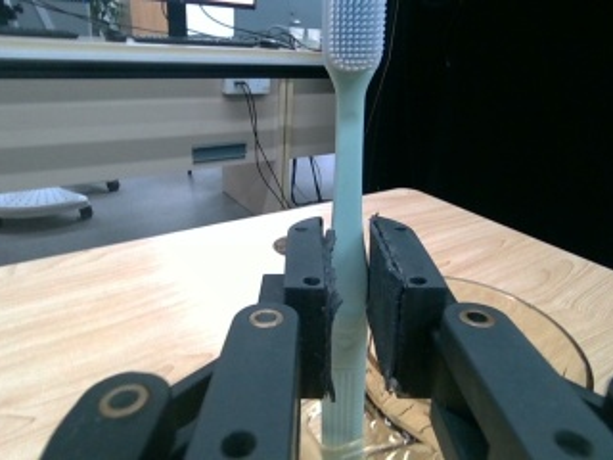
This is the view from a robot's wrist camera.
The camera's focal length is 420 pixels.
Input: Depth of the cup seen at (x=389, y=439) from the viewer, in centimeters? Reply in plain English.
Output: Seen from the camera, the cup seen at (x=389, y=439) lies at a depth of 11.2 centimeters.
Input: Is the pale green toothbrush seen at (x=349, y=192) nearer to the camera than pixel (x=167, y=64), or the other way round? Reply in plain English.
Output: Between pixel (x=167, y=64) and the pale green toothbrush seen at (x=349, y=192), the one that comes first in depth is the pale green toothbrush seen at (x=349, y=192).
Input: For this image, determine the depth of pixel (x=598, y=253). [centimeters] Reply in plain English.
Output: The depth of pixel (x=598, y=253) is 101.5 centimeters.
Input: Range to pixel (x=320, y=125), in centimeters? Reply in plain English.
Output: The camera sees pixel (x=320, y=125) at a depth of 166.7 centimeters.
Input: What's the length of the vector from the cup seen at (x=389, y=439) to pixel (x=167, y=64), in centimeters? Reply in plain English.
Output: Pixel (x=167, y=64) lies at a distance from the cup seen at (x=389, y=439) of about 110.4 centimeters.
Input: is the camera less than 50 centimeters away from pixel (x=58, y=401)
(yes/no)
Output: Yes
